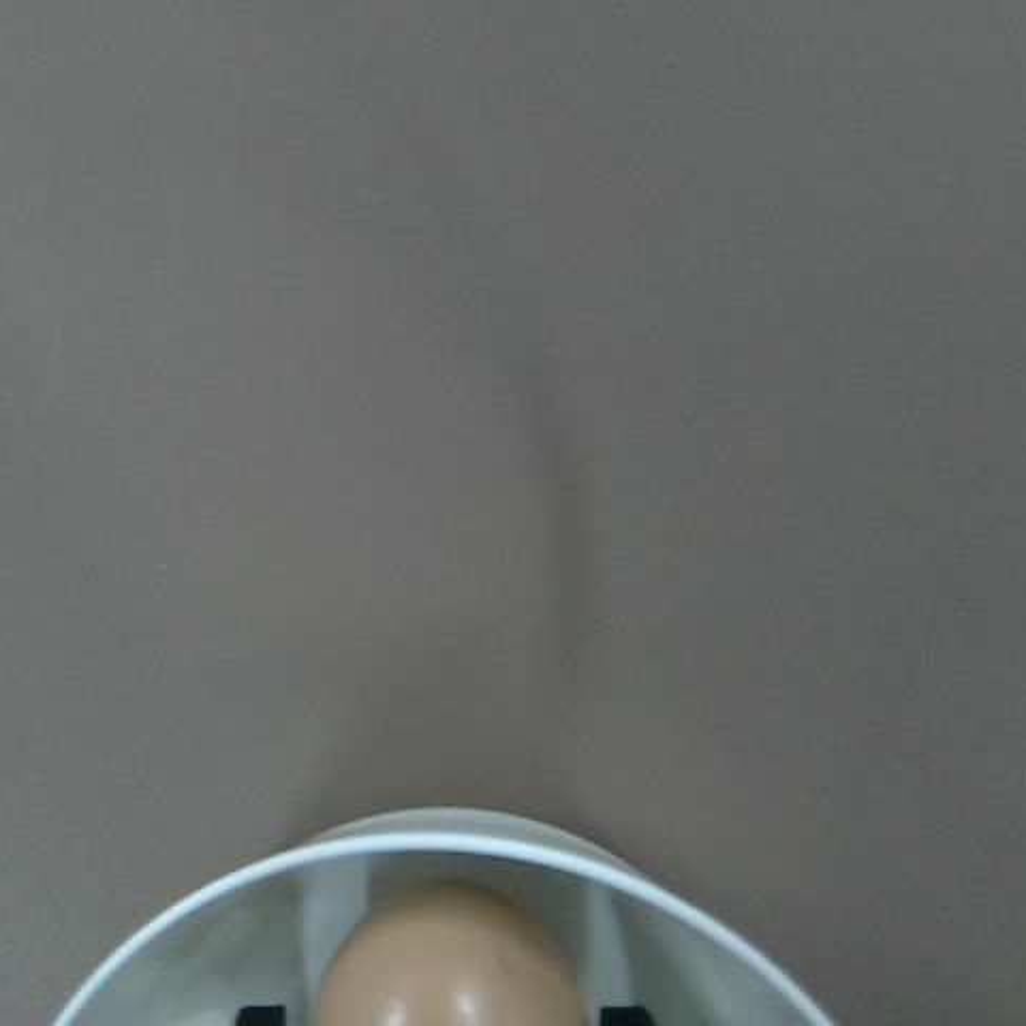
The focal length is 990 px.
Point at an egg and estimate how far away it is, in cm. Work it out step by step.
Location: (452, 962)
Edges: (338, 955), (558, 955)
Size in the image = 558 - 338 = 220 px
Physical size: about 3.4 cm
Distance = focal length * physical size / size in the image = 990 * 3.4 / 220 = 15.3 cm
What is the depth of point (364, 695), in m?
0.168
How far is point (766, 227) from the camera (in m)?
0.158
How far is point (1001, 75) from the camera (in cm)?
15.2
